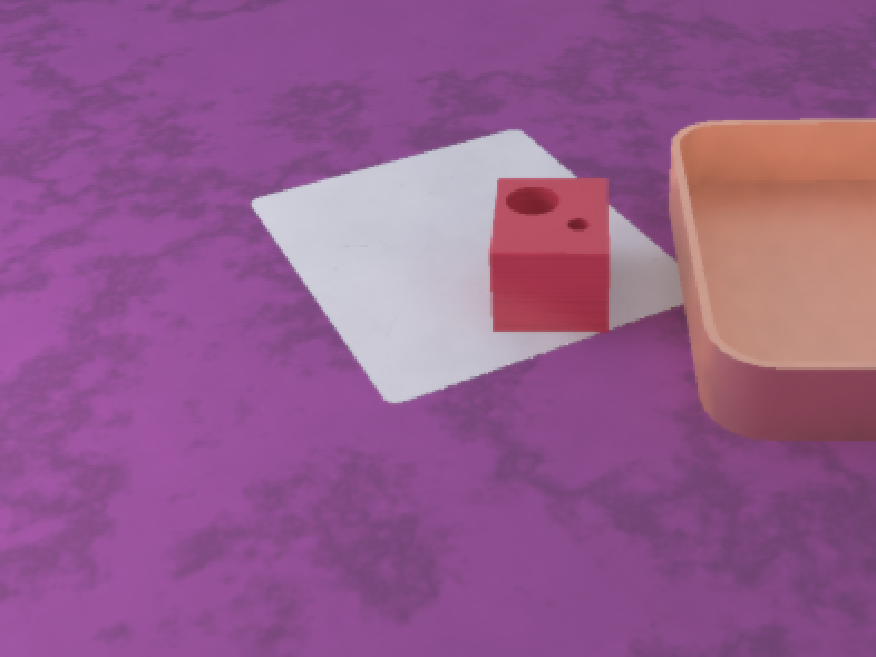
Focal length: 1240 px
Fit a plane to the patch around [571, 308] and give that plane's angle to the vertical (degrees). Approx. 0°.
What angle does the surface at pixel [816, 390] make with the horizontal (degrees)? Approx. 90°.
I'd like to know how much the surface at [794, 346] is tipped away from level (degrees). Approx. 0°.
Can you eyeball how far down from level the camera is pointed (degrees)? Approx. 37°.
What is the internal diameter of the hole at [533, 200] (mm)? Approx. 36 millimetres.
